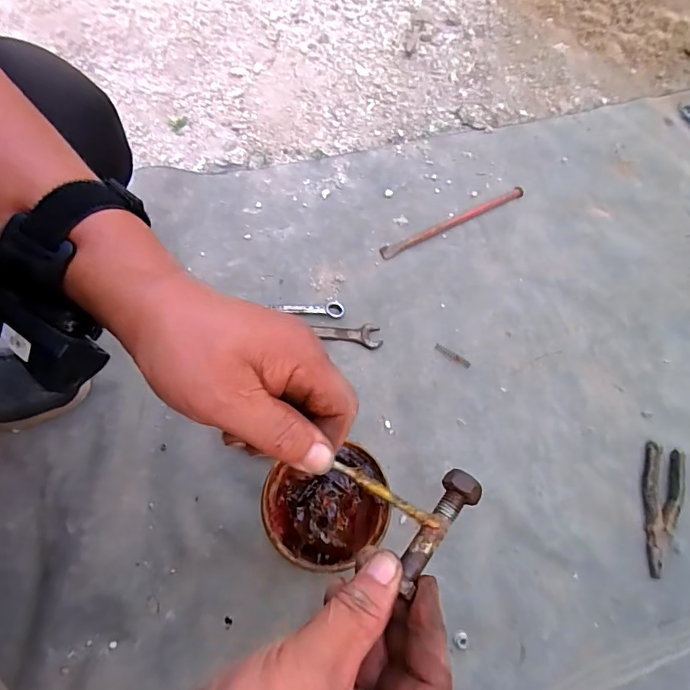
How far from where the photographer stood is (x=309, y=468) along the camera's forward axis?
0.721ft

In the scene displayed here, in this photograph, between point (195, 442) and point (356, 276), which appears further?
point (356, 276)

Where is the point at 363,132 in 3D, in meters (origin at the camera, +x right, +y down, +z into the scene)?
(0.035, -0.400, 0.846)

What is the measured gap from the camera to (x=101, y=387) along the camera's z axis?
574mm

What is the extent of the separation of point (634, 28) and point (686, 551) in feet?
3.481

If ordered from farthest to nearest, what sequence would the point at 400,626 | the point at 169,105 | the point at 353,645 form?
the point at 169,105 > the point at 400,626 > the point at 353,645

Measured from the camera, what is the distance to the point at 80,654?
0.464m

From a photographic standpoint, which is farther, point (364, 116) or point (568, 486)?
point (364, 116)

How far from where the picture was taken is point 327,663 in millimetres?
175

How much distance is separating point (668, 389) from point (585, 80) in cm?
67.3

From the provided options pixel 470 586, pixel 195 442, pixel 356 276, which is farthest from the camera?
pixel 356 276

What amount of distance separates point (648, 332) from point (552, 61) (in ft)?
2.048

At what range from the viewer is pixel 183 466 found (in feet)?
1.838

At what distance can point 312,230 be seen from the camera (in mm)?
724

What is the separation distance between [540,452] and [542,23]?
952 millimetres

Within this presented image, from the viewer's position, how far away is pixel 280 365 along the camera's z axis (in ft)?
0.708

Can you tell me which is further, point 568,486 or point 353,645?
point 568,486

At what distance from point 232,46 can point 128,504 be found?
89.4 centimetres

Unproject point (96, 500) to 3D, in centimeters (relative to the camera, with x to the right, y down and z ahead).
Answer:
(-28.8, 18.0, 52.2)

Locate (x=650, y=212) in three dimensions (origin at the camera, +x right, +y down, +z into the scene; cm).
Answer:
(52.9, -23.0, 77.9)

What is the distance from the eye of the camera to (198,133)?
821mm

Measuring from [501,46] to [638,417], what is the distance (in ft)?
2.644

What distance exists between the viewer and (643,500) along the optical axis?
1.863ft
